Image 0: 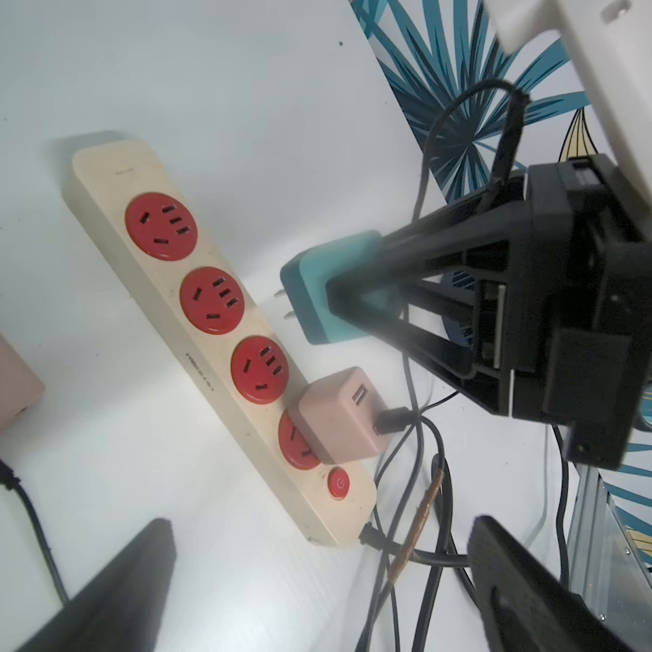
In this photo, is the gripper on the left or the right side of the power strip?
Right.
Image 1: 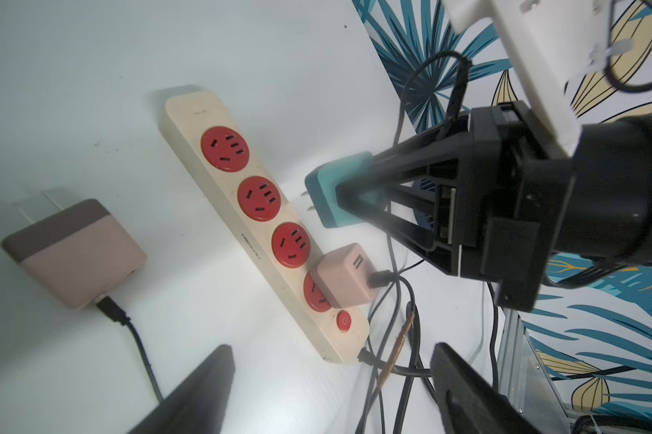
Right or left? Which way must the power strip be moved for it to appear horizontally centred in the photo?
Right.
